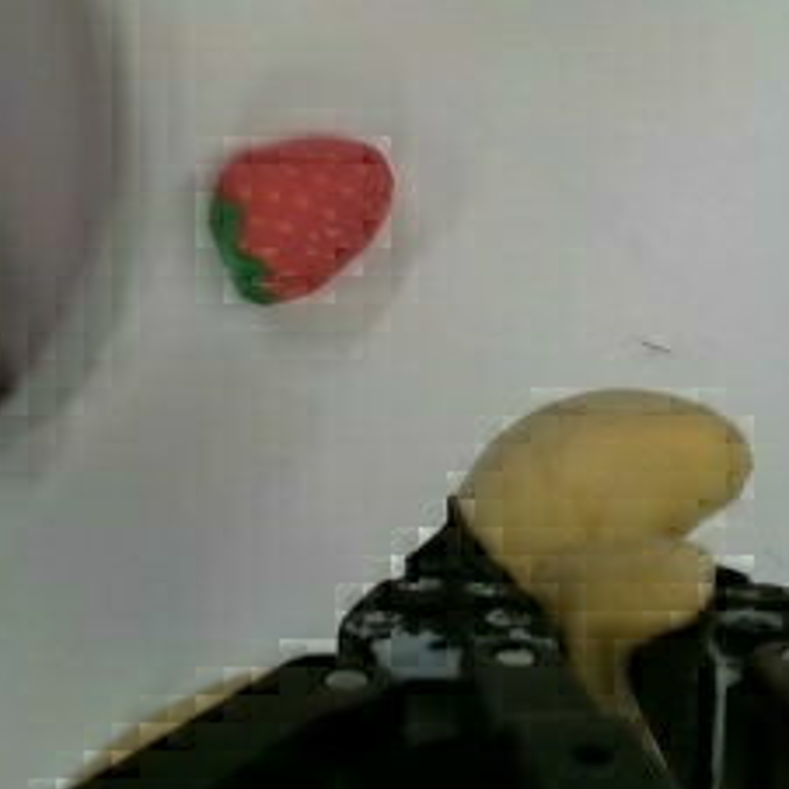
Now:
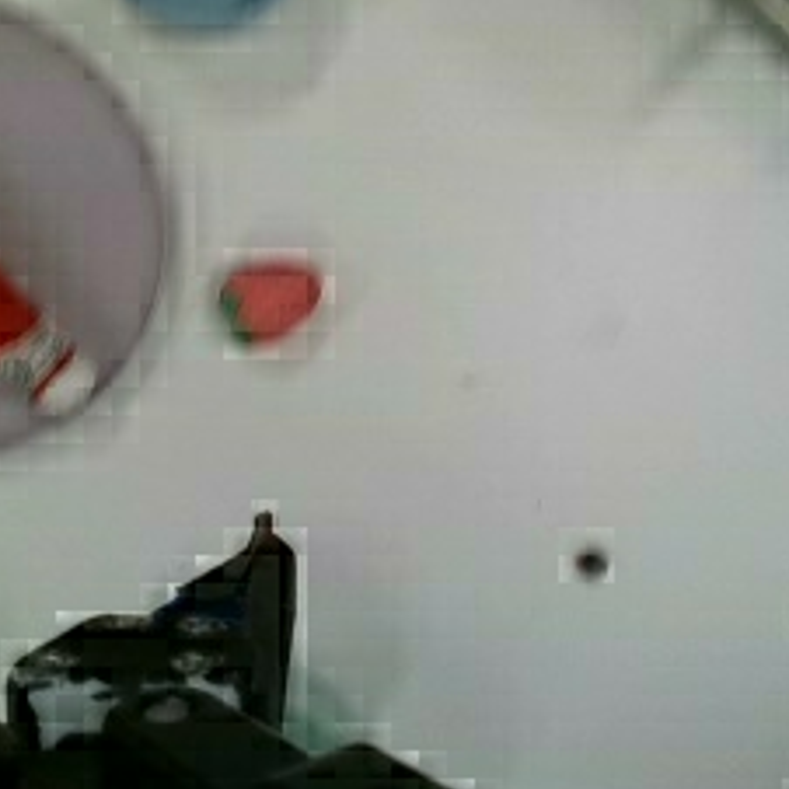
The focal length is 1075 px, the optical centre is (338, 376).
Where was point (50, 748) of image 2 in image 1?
on the gripper
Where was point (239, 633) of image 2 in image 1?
on the gripper
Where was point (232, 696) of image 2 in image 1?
on the gripper
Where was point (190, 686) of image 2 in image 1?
on the gripper
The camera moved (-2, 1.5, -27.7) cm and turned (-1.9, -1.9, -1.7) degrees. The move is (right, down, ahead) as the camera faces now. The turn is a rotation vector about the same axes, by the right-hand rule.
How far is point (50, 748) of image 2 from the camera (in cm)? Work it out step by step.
Same point in image 1: it moves with the camera, so can't triangulate
Estimated depth ~ 10.5 cm
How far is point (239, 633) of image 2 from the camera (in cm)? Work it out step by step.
Same point in image 1: it moves with the camera, so can't triangulate
Estimated depth ~ 12.1 cm
